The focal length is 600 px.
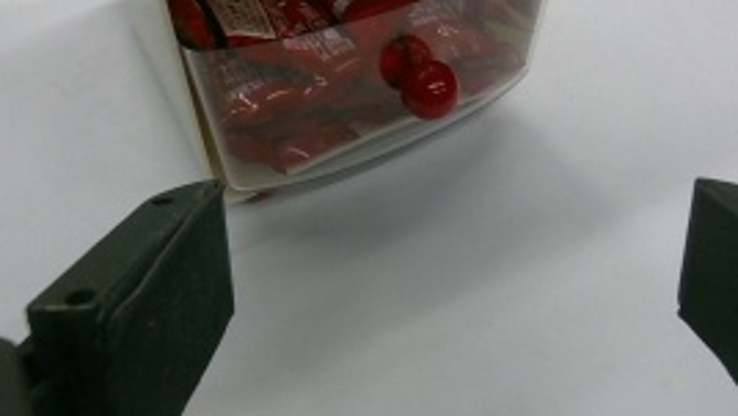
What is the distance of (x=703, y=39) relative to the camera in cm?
27.0

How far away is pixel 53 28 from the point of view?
0.275 meters

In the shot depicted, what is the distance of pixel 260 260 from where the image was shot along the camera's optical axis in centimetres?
20.4

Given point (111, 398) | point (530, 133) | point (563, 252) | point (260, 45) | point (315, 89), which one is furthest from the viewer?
point (530, 133)

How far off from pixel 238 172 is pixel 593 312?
121 millimetres

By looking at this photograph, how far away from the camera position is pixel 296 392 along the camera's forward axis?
7.01 inches

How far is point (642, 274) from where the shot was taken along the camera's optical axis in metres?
0.199

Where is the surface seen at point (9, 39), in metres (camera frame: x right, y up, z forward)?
(-0.158, 0.075, 0.270)

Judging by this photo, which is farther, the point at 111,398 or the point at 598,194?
the point at 598,194

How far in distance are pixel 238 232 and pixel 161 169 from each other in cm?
4.3

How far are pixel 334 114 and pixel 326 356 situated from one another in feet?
0.242

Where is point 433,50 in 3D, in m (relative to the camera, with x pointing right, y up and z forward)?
(0.020, 0.048, 0.180)

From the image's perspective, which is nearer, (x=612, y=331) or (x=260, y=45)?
(x=260, y=45)

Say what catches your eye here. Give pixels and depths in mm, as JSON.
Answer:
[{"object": "red ball handle", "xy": [428, 89], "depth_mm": 167}]

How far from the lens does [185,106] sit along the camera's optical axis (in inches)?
6.71

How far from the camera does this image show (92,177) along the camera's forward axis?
0.225m

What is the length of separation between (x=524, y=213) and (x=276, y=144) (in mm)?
92

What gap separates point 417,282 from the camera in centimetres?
19.8
